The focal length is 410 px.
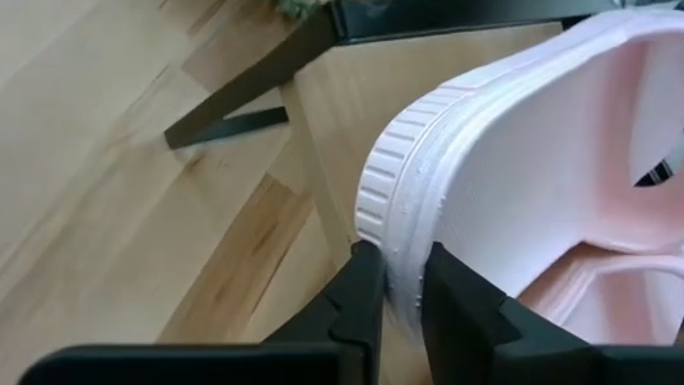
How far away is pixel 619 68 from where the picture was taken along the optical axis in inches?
6.01

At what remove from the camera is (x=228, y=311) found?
269mm

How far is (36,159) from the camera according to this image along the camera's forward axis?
0.723 ft

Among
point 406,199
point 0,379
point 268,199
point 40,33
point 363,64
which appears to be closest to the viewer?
point 406,199

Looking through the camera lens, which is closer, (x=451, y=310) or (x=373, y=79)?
(x=451, y=310)

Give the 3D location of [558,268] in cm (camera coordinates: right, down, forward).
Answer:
(9.1, 3.2, 16.7)

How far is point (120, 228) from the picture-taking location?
0.24 metres

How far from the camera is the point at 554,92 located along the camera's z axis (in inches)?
5.82

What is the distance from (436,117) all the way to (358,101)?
0.05 metres

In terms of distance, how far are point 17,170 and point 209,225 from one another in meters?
0.10

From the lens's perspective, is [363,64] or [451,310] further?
[363,64]

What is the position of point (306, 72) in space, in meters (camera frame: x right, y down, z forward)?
(-0.012, -0.040, 0.138)

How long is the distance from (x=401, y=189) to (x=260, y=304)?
20.8cm

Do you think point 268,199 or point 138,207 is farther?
point 268,199

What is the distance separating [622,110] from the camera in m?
0.16

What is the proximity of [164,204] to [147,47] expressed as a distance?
0.312 feet

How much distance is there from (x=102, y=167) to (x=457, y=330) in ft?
0.75

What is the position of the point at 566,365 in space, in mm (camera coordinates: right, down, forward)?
(24, 18, 42)

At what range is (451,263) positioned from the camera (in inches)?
3.54

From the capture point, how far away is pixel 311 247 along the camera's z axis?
30.6 centimetres

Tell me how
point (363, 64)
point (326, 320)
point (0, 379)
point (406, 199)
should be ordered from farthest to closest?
point (0, 379) → point (363, 64) → point (406, 199) → point (326, 320)

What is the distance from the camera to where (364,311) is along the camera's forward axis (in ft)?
0.23

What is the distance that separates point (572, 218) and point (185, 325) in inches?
8.67
